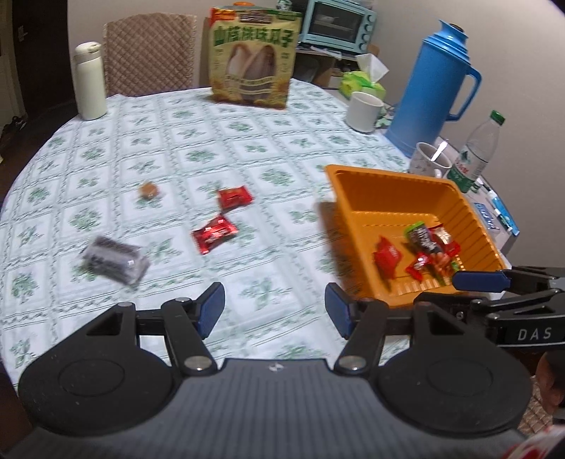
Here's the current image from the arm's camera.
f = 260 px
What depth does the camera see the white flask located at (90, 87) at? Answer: 42.1 centimeters
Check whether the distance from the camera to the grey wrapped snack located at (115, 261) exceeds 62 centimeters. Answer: no
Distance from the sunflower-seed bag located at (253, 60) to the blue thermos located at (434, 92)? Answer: 41.3 centimeters
